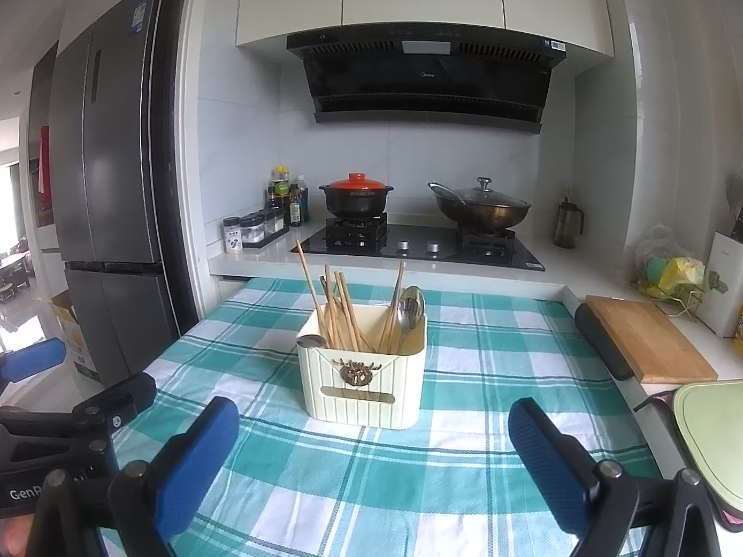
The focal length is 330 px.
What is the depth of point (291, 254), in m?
0.961
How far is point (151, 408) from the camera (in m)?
0.429
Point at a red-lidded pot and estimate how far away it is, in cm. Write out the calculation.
Pixel: (355, 197)
Edges: (326, 195), (387, 195)
Span in the image = 387 - 326 = 61 px
Actual span ~ 20.3 cm
Depth = focal length * actual span / span in the image = 330 * 20.3 / 61 = 109.8 cm
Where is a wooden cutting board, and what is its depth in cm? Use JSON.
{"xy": [649, 340], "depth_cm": 45.7}
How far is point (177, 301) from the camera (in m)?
0.945
